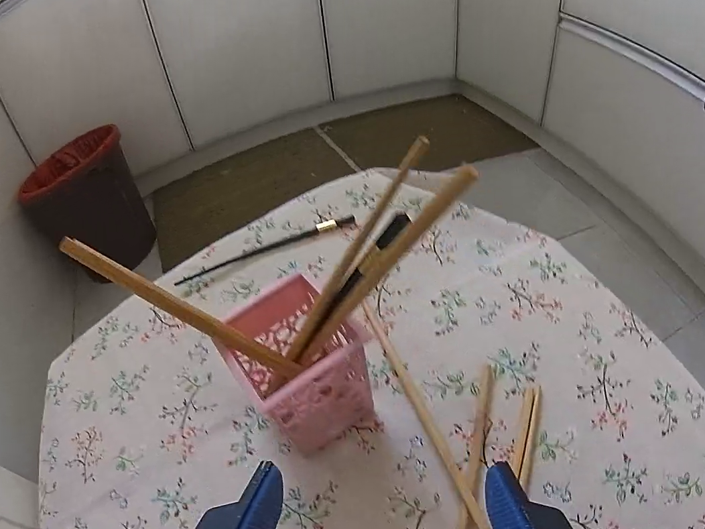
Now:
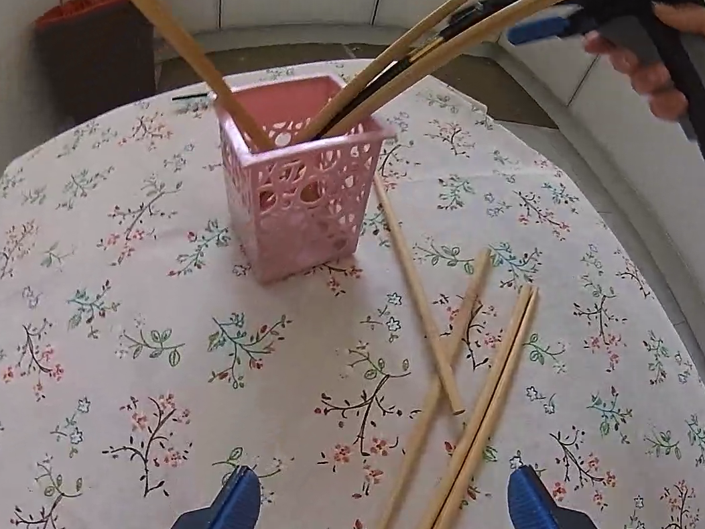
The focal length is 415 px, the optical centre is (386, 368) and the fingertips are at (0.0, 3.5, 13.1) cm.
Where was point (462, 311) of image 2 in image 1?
[476, 434]
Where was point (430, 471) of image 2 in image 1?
out of view
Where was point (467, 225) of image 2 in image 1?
[465, 344]
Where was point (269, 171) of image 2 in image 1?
[281, 405]
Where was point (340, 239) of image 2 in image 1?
[358, 406]
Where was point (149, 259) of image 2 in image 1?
[208, 452]
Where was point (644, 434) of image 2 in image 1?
[661, 486]
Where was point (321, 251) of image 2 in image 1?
[346, 420]
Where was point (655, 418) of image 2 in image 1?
[671, 466]
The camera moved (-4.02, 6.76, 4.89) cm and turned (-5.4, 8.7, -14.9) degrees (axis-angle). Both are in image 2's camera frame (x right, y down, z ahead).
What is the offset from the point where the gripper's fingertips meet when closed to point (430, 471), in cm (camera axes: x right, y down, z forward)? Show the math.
Same point in image 1: out of view, so can't triangulate
Estimated depth ≈ 21.9 cm
Right of the camera = (x - centre x) × depth / focal length = (430 - 386) × 21.9 / 415 = 2.3 cm
Down from the camera = (y - centre y) × depth / focal length = (471 - 368) × 21.9 / 415 = 5.4 cm
From the fingertips = (right, down, depth) - fingertips = (2.3, 5.4, 21.9) - (0.0, 3.5, 13.1) = (2.3, 1.9, 8.8) cm
Between the fingers? no
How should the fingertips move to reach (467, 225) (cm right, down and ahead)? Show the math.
Same point in image 1: (465, 344)
Lens distortion: too large to triangulate
Estimated depth ≈ 29.9 cm
Right of the camera ≈ 6.2 cm
Down from the camera ≈ -10.9 cm
From the fingertips = (right, down, depth) - fingertips = (6.2, -10.9, 29.9) - (0.0, 3.5, 13.1) = (6.2, -14.4, 16.8) cm
Between the fingers? no
